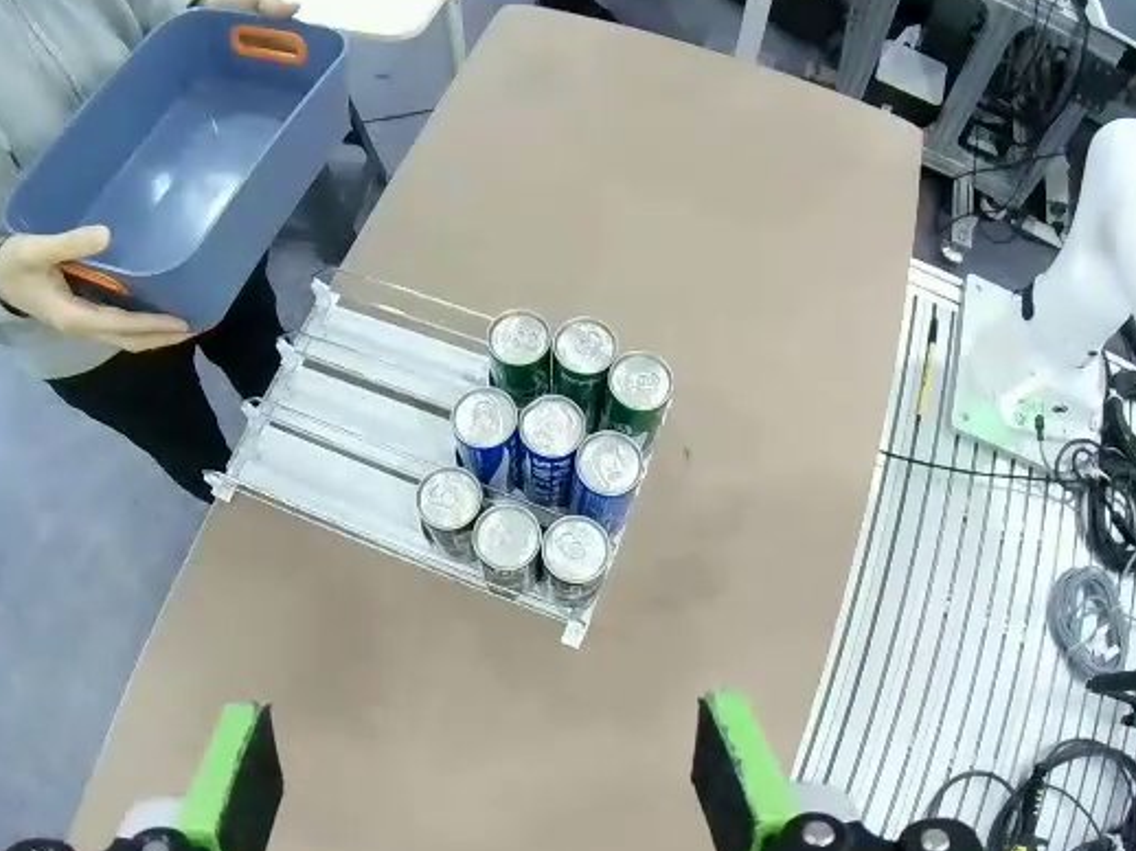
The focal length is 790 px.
Ignore everything else; how wide is the dark can located at (551, 422) (millimetres)? Answer in a sentence.
Answer: The estimated width of the dark can located at (551, 422) is 42 mm.
What's the depth to the green can located at (520, 360) (millimetres)? Answer in a sentence.
Answer: The camera is separated from the green can located at (520, 360) by 622 mm.
depth from camera for the blue bin
(in millimetres) Answer in a sentence.
Answer: Looking through the camera, the blue bin is about 651 mm away.
Depth to the dark can located at (551, 422), please. (in millimetres) Answer in a sentence.
Answer: In camera coordinates, the dark can located at (551, 422) has a depth of 601 mm.
